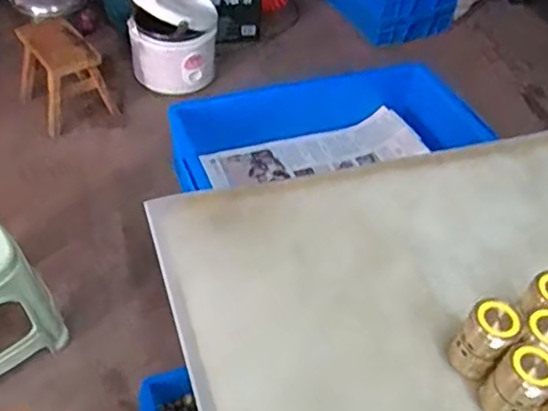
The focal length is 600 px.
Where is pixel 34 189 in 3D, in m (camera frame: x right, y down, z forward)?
(-0.690, -0.046, 1.711)

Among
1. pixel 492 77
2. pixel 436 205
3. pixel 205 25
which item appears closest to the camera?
pixel 436 205

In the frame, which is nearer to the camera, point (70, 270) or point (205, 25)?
point (70, 270)

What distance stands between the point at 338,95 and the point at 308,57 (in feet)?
4.30

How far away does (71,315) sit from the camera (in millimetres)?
1360

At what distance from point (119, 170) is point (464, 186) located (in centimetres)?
133.4

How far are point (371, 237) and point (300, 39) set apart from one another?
1888 millimetres

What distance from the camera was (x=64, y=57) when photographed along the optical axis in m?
1.74

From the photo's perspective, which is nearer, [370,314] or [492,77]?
[370,314]

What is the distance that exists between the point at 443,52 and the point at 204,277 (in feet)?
7.12

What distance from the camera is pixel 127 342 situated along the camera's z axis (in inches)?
52.47

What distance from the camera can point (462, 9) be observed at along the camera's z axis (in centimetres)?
252.7

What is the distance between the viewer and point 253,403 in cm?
45.0

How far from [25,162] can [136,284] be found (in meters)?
0.63

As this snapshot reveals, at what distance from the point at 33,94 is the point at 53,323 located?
103.4 cm

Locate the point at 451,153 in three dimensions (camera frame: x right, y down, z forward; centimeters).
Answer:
(19.6, -5.7, 66.5)

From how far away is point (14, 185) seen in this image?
170.0 cm

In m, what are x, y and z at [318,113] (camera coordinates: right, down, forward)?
(0.082, -0.171, 1.122)

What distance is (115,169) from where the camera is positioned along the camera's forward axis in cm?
179.5

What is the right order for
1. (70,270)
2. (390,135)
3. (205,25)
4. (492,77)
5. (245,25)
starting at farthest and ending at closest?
(492,77) > (245,25) > (205,25) > (70,270) > (390,135)

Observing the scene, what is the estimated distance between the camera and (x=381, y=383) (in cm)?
47.1

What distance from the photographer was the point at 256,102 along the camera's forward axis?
1.05 meters

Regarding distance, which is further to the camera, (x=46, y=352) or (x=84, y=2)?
(x=84, y=2)
